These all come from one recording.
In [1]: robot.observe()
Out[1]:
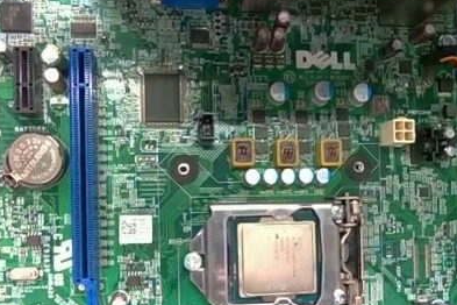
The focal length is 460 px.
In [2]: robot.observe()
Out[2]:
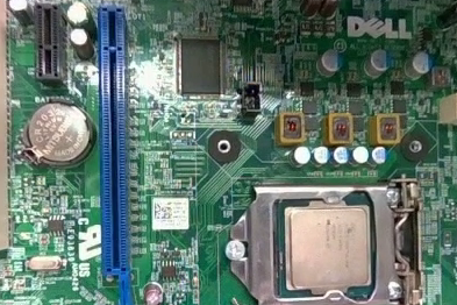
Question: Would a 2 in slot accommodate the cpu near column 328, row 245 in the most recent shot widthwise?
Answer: Yes

